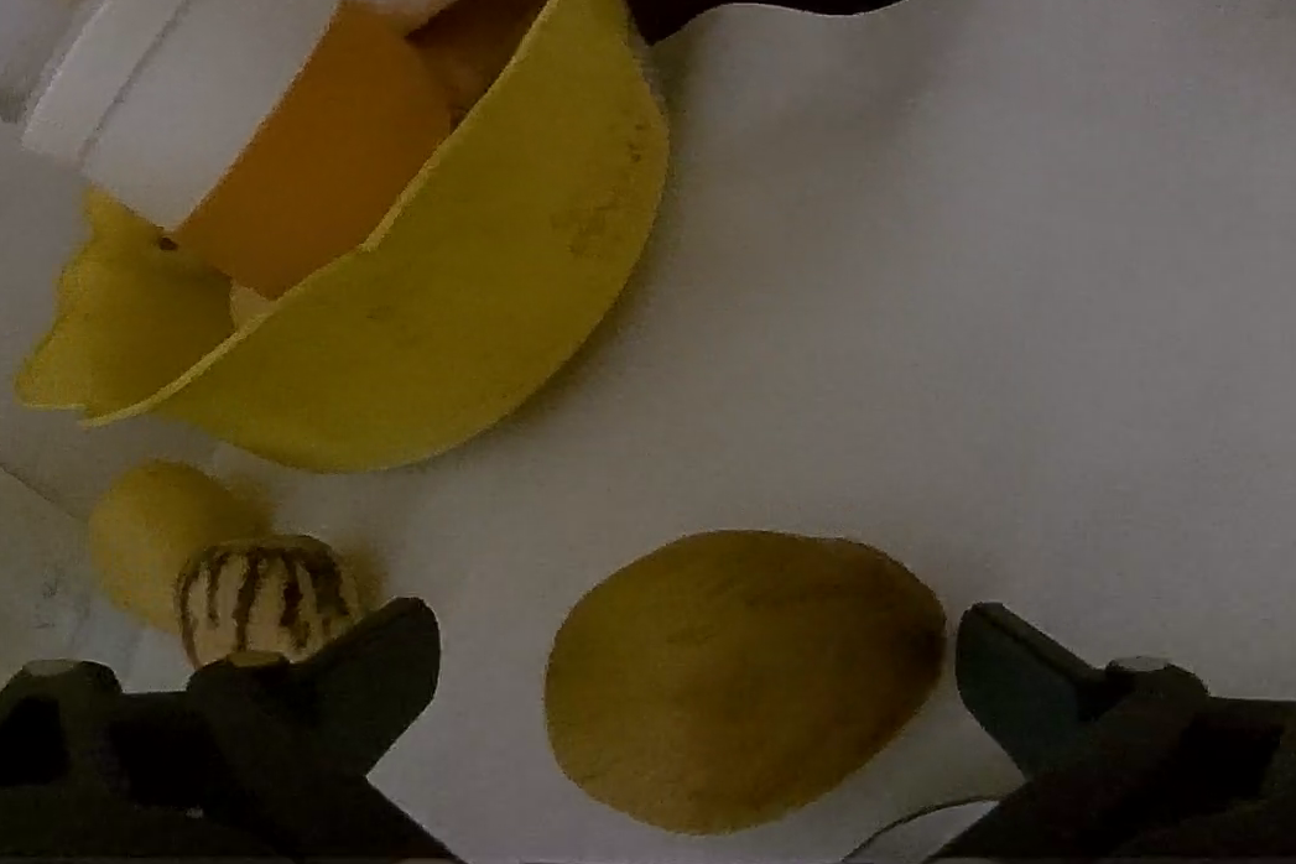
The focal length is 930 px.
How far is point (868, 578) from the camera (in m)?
0.151
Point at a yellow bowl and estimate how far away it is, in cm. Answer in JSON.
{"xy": [414, 342], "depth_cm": 19.6}
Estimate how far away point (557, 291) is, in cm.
22.0
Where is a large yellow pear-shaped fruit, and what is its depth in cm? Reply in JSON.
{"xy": [730, 672], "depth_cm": 14.1}
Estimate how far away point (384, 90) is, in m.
0.207
